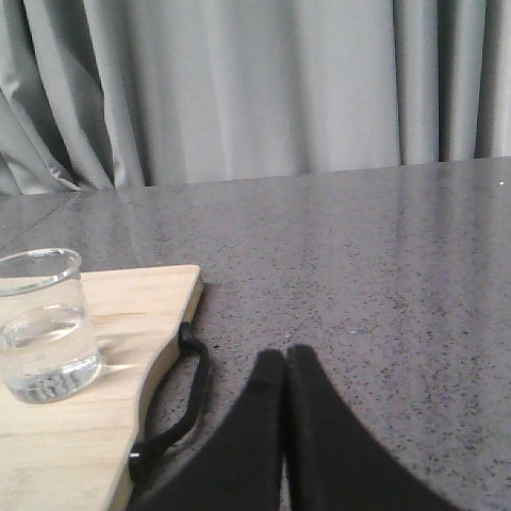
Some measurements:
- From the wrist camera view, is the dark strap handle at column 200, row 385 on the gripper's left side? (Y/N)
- Y.
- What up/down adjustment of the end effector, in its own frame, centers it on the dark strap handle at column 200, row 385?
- 8.9 centimeters down.
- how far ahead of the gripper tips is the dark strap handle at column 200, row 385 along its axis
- 12.5 centimeters.
